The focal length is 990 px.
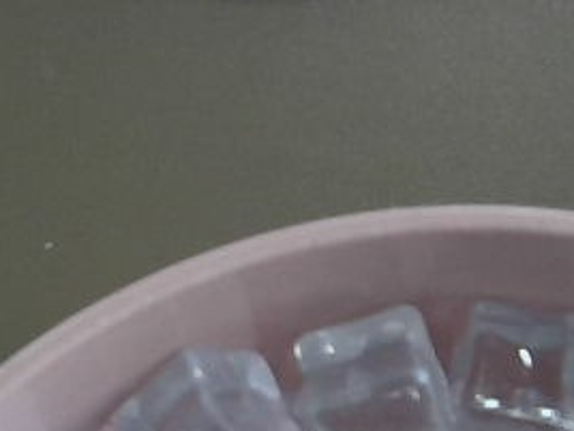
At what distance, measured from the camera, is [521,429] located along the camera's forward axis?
162mm

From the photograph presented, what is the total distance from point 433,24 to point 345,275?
110 mm

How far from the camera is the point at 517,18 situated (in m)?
0.249

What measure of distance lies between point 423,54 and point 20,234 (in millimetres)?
106

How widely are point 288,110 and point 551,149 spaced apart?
63mm

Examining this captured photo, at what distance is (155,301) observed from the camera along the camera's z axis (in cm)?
15.0

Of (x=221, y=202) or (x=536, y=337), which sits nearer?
(x=536, y=337)

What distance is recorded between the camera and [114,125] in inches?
9.41

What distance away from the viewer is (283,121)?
240 millimetres

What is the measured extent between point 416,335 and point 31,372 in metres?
0.061

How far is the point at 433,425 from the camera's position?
6.36 inches

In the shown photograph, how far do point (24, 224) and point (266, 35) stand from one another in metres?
0.074

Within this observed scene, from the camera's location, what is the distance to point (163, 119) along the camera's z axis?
0.240 metres

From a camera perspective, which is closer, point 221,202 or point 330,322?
point 330,322

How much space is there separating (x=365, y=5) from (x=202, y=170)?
0.188ft

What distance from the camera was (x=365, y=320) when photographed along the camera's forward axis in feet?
0.528

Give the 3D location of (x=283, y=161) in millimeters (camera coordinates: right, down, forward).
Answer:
(-1, -13, 238)

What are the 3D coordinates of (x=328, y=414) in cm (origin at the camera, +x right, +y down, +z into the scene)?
(0.7, 3.3, 16.1)

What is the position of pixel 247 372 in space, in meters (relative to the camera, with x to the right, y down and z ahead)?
(-0.006, 0.025, 0.160)

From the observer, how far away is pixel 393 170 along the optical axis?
0.781 feet
